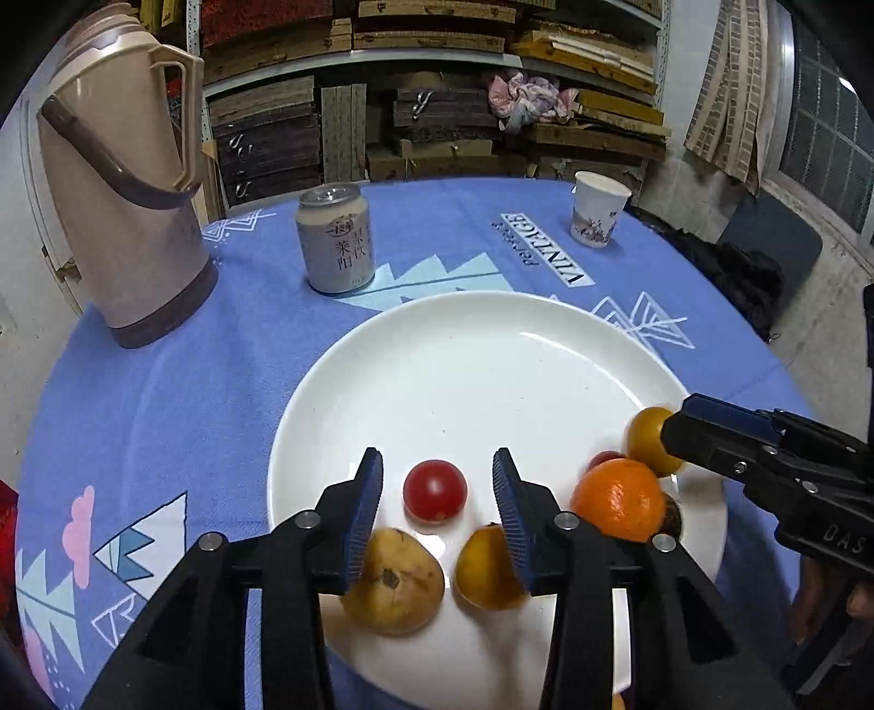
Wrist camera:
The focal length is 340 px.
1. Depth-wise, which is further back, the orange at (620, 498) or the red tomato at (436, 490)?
The red tomato.
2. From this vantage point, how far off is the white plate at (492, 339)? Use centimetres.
About 23.6 centimetres.
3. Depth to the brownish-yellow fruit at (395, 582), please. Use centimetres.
About 10.7 centimetres.
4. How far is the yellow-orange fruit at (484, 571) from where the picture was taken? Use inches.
About 4.5 inches.
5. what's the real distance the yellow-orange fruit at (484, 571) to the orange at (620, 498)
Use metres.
About 0.063 metres.
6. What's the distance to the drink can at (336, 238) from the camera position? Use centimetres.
About 24.8 centimetres.
